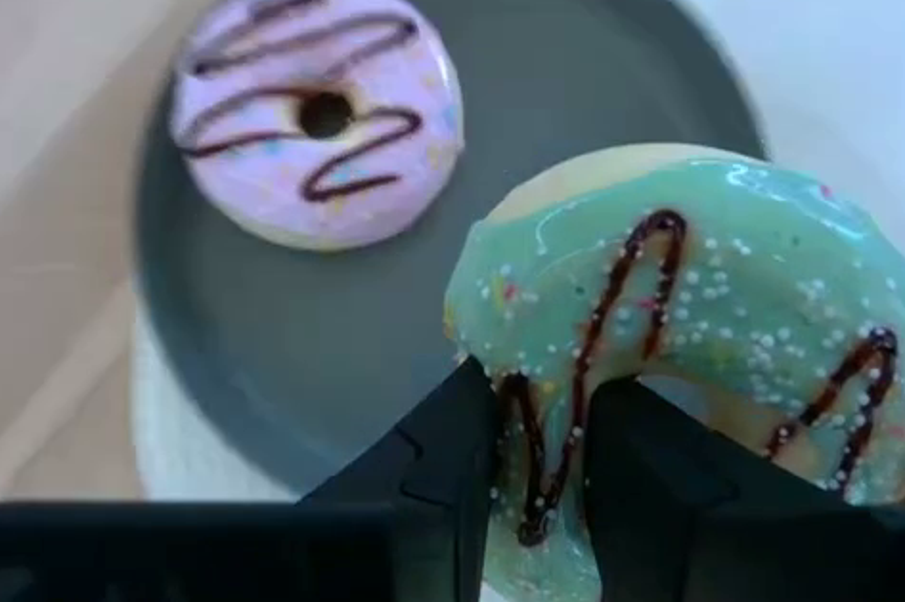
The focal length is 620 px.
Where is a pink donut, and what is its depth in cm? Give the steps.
Location: (316, 111)
Edge pixels: (175, 110), (460, 110)
Apparent size = 460 - 175 = 285 px
True size ~ 7.9 cm
Distance = focal length * true size / apparent size = 620 * 7.9 / 285 = 17.2 cm
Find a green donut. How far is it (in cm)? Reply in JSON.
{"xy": [714, 339], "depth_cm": 8.0}
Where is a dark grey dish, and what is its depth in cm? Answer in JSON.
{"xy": [615, 67], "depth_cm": 21.0}
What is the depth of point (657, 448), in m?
0.070
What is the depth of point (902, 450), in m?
0.078
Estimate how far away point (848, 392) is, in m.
0.077
